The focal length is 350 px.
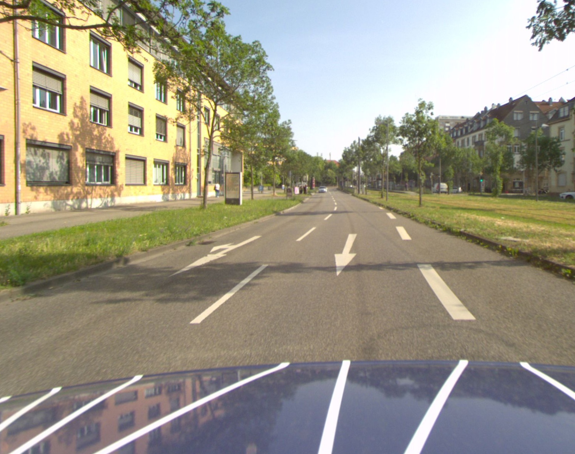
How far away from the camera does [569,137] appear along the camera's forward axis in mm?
44784

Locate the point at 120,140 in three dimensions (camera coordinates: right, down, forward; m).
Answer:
(-10.28, -5.65, 23.81)

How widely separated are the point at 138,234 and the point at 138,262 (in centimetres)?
362

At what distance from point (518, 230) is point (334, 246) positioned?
5.98 meters

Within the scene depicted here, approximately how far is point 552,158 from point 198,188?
4266 cm

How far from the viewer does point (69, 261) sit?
7.91 metres

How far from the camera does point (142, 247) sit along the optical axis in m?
9.47

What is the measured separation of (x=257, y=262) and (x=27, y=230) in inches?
368

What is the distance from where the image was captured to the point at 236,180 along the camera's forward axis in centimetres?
2536

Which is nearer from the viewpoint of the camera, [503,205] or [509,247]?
[509,247]

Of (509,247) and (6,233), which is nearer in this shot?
(509,247)

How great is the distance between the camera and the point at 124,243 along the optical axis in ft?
33.3

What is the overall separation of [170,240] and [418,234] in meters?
7.39

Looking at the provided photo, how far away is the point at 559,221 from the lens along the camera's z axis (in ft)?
42.8

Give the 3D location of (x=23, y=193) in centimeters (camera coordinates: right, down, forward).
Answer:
(-1112, -158, 1721)

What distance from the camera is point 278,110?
3132 centimetres

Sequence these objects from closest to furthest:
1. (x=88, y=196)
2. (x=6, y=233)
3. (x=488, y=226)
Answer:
(x=488, y=226) → (x=6, y=233) → (x=88, y=196)

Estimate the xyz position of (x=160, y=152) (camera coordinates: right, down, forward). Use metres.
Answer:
(-9.65, -6.01, 29.11)

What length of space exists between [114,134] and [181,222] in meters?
11.4

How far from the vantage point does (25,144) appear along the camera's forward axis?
17136mm

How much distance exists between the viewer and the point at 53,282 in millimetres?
6659

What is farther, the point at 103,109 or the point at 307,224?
the point at 103,109

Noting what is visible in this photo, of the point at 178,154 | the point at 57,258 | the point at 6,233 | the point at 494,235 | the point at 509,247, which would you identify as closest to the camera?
the point at 509,247
